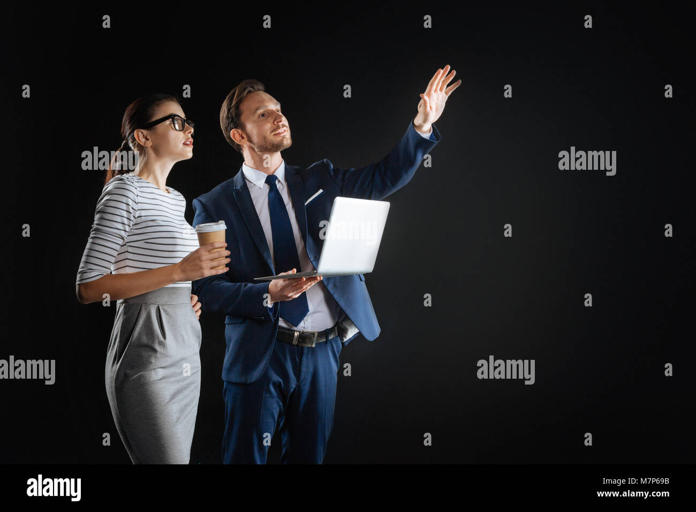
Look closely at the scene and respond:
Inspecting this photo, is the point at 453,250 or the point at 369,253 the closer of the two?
the point at 369,253

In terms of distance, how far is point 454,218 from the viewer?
3076 millimetres

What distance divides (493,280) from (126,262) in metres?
1.87

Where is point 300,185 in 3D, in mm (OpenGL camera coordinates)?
(-230, 337, -2686)

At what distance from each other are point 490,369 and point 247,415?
4.43ft

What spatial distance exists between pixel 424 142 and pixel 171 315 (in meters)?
1.36

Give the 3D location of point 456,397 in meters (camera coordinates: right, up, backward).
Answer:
(0.59, -0.77, -3.05)

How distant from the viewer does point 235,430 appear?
252 cm

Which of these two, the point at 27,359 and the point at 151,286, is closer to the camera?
the point at 151,286

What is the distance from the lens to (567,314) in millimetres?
3074

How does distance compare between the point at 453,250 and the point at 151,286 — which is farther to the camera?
the point at 453,250

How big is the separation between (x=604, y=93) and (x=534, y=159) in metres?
0.53

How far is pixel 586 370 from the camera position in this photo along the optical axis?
3070mm

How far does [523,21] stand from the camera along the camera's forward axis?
3.08m

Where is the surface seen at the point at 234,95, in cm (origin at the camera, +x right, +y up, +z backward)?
(-56, 79, -276)

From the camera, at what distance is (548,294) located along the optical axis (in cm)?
307

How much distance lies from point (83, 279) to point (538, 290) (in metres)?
2.27

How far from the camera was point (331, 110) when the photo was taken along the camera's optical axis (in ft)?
10.0

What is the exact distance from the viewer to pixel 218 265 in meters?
2.35

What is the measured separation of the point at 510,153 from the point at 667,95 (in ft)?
3.08

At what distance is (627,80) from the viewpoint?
3100 millimetres
